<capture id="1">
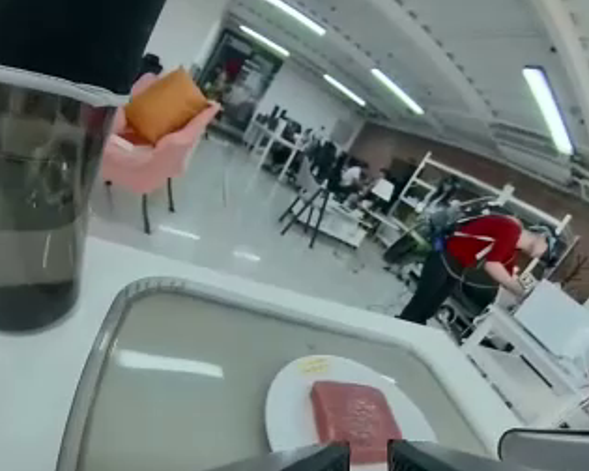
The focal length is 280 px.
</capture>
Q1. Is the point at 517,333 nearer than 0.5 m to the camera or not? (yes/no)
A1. No.

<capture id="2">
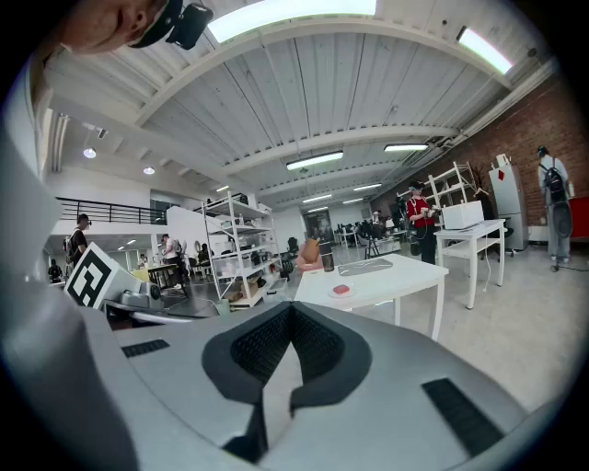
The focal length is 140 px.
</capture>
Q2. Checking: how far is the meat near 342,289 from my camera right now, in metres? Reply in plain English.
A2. Roughly 0.65 m.

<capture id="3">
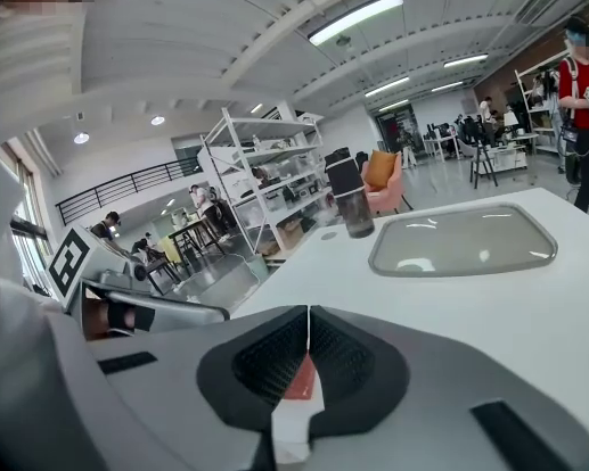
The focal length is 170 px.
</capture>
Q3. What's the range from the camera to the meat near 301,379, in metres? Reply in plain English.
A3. The meat near 301,379 sits about 0.18 m away.

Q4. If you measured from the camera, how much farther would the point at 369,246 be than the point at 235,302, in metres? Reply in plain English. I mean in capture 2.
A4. The point at 369,246 sits 1.16 m further back.

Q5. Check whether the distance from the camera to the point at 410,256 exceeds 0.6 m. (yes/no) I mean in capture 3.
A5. No.

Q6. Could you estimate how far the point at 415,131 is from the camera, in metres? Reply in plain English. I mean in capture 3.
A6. That's 4.23 m.

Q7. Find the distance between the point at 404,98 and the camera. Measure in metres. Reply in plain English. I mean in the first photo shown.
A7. Maybe 4.62 m.

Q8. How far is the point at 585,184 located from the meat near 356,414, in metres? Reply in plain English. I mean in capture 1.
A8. About 4.26 m.

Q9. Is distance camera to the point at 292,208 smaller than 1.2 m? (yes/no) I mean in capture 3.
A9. No.

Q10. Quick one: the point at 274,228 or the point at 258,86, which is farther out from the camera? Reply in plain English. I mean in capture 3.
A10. The farther one is the point at 258,86.

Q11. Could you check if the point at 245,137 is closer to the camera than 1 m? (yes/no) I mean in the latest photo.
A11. No.

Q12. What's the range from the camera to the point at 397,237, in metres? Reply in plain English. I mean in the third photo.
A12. Roughly 0.40 m from the viewpoint.

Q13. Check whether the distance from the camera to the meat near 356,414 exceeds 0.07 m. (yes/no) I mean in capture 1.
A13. Yes.

